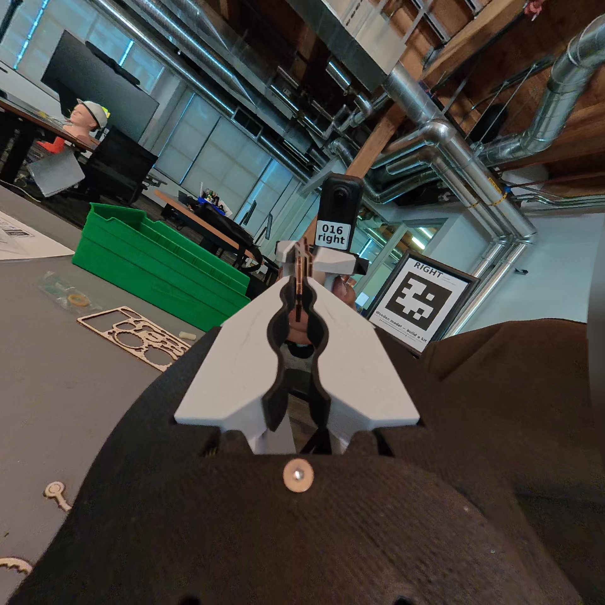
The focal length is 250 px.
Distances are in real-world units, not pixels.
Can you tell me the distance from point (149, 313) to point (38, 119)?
258.5 centimetres

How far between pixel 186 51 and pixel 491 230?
543.8 centimetres

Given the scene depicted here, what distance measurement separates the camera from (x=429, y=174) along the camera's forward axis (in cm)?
306.3

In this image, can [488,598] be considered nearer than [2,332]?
Yes

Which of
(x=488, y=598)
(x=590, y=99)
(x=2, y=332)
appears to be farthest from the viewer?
(x=590, y=99)

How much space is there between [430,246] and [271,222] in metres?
1.959

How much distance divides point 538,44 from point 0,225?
11.438 ft

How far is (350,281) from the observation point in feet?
16.050

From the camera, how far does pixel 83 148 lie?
2401 mm

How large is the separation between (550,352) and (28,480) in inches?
18.37

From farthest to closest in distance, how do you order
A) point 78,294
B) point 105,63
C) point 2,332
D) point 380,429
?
point 105,63 → point 78,294 → point 2,332 → point 380,429

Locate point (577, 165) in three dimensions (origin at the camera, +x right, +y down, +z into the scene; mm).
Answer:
(2685, -1335, 2476)

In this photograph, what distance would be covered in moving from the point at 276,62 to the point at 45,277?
5130mm

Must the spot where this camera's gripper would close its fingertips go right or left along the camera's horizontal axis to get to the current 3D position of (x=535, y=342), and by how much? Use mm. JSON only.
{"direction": "right", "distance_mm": 274}

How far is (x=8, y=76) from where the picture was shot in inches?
148.75

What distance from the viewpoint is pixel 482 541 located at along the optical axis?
0.042 m

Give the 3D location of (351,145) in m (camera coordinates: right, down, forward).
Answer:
(0.735, -2.377, 3.834)

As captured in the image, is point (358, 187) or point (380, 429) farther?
point (358, 187)

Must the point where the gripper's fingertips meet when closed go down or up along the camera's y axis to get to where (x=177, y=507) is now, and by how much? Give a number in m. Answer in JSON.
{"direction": "down", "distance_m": 0.051}

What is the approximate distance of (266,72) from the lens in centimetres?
385.2

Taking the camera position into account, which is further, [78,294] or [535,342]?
[78,294]

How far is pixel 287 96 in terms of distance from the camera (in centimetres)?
388.9

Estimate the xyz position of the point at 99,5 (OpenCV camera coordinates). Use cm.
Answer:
(-355.9, -521.2, 445.5)

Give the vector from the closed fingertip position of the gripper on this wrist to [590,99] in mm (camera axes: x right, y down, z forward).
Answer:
(2347, -1643, 1919)

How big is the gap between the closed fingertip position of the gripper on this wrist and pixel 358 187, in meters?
0.169

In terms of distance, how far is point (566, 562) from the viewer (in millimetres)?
184

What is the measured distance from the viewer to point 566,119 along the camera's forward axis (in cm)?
172.5
